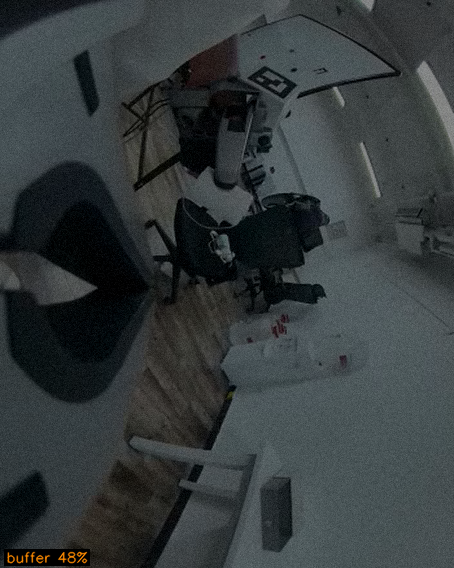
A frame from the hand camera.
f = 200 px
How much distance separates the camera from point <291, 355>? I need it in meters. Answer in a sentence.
Point <291, 355> has a depth from the camera of 1.38 metres.

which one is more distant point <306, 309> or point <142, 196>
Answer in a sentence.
Depth comparison of point <306, 309> and point <142, 196>: the farther is point <306, 309>.

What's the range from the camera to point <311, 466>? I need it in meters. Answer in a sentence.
Relative to the camera, point <311, 466> sits at a depth of 0.75 metres.

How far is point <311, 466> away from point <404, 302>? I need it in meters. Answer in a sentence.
The 3D distance between point <311, 466> and point <404, 302> comes to 1.84 metres.

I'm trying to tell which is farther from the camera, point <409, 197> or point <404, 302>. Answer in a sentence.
Seen from the camera, of point <409, 197> and point <404, 302> the further one is point <409, 197>.

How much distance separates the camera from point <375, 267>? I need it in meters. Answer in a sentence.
The distance from the camera to point <375, 267> is 2.68 metres.

